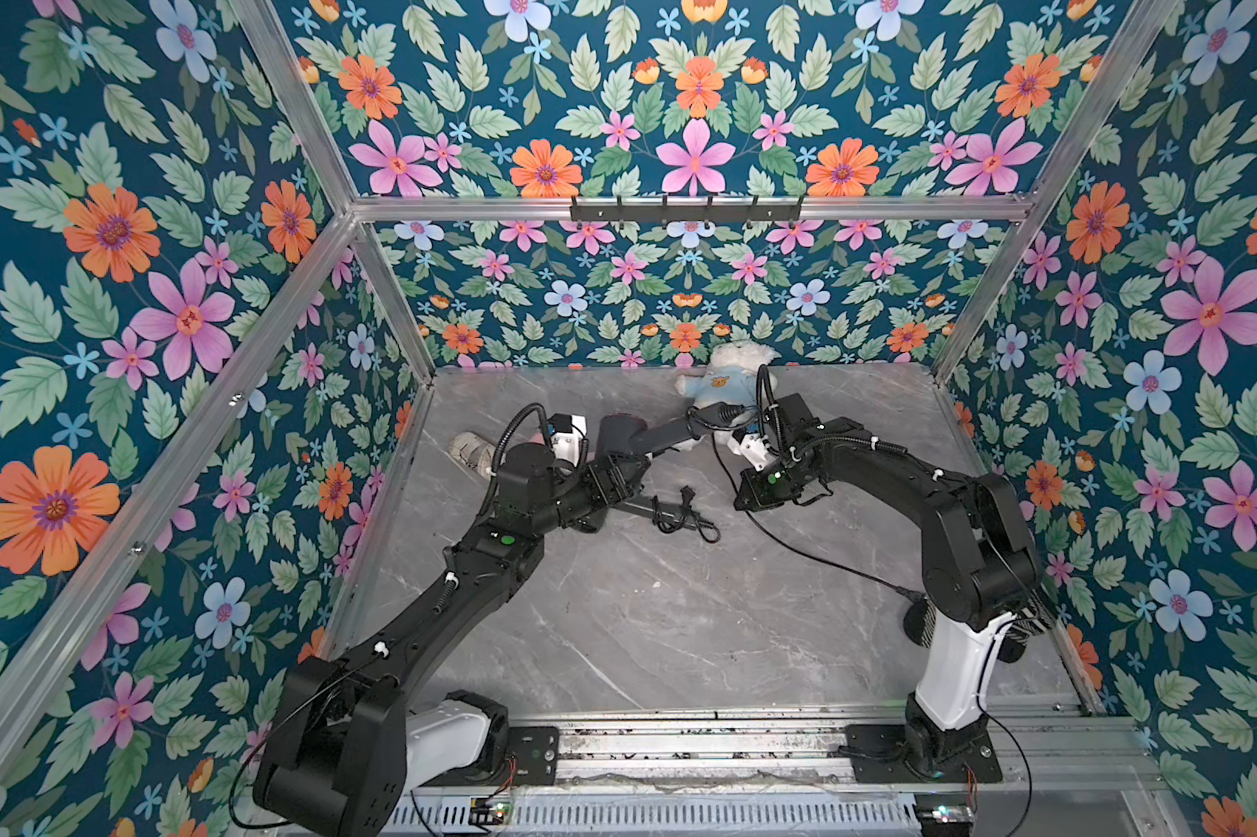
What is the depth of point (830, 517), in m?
0.99
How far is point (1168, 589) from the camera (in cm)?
73.3
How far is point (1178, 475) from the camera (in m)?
0.72
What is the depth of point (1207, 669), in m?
0.68
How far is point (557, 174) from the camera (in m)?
0.92
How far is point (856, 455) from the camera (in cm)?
65.3
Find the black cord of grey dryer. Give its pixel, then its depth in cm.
(709, 532), 96.1 cm
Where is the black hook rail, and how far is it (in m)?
(664, 214), 0.922 m
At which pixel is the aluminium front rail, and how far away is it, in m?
(1116, 755), 0.765 m
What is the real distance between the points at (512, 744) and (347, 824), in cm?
39.0
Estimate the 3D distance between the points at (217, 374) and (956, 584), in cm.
88.5
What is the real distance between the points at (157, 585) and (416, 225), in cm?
67.3
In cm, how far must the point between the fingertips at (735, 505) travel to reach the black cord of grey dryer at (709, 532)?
7.0
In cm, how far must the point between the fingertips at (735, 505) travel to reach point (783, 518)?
11.1
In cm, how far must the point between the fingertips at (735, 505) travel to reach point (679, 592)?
17.7
